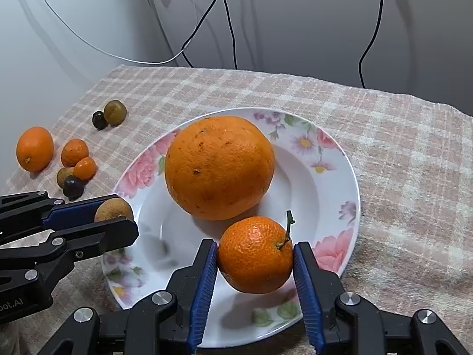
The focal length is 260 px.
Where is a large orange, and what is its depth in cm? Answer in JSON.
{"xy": [220, 163], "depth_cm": 14.8}
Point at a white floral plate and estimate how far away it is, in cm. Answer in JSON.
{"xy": [313, 184], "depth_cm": 17.4}
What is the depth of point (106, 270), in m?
0.149
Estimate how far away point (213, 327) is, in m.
0.124
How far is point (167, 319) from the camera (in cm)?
7.3
